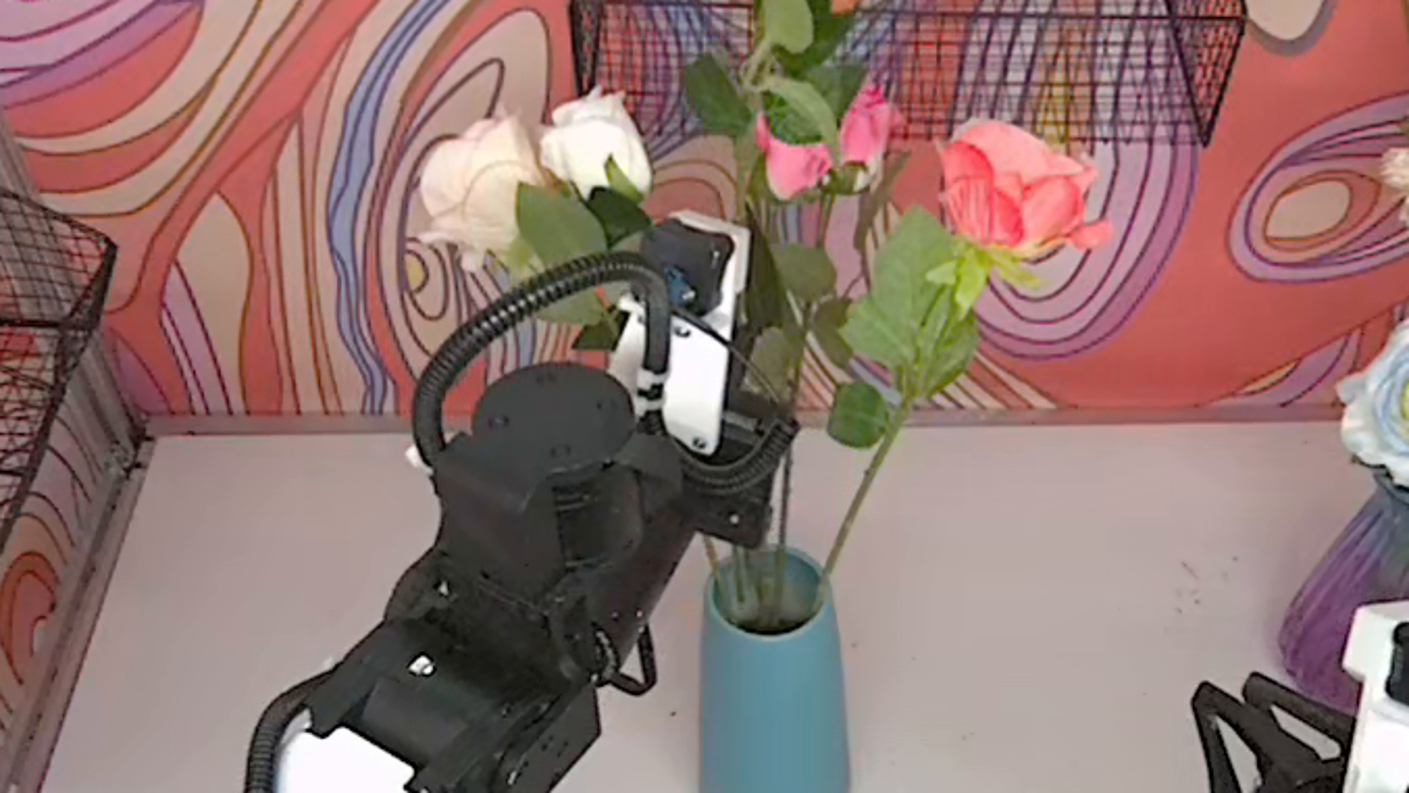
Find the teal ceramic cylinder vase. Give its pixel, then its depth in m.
(775, 773), 0.991 m
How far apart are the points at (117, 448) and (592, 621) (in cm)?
83.9
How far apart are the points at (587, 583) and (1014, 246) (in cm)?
27.6
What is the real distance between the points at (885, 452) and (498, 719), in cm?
31.0
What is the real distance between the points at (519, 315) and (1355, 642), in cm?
34.9
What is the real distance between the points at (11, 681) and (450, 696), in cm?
72.7
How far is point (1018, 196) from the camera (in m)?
0.690
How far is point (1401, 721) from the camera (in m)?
0.578
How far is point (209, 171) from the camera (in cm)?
109.6
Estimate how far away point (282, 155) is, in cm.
108.9
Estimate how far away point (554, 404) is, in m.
0.536
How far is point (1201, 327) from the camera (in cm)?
122.9
